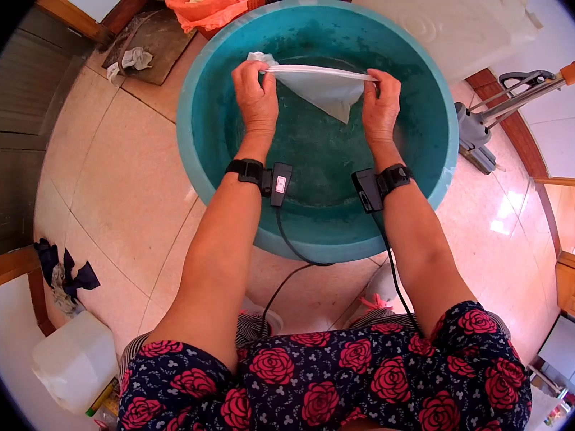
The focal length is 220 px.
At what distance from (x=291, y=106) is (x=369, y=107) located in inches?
8.55

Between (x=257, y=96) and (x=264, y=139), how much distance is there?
0.07m

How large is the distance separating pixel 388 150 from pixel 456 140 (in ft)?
0.59

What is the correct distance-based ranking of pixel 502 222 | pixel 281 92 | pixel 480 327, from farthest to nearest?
pixel 502 222, pixel 281 92, pixel 480 327

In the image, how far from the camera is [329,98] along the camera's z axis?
456 mm

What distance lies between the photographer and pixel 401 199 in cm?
30.8

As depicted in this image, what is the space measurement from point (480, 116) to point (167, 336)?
2.262 ft

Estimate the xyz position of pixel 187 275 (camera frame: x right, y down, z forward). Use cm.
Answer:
(-12.1, 7.2, 24.2)

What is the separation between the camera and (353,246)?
35.4cm

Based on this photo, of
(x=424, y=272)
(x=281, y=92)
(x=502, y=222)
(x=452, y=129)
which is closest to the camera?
(x=424, y=272)

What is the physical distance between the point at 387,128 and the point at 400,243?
0.617 feet

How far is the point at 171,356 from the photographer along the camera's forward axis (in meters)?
0.14

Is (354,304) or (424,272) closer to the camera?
(424,272)

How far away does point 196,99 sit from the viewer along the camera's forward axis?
1.102 feet

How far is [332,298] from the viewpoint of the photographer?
0.56 m

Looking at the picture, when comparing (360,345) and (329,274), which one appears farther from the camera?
(329,274)

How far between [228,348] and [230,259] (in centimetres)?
10.8

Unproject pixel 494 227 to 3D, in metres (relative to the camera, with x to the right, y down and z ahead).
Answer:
(0.752, 0.045, 0.540)

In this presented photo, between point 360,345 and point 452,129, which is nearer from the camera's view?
point 360,345

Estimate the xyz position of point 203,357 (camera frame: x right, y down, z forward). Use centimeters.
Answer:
(-7.5, 12.4, 15.4)

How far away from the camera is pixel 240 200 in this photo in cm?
29.1

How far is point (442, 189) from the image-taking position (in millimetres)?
342

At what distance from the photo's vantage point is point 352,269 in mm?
553
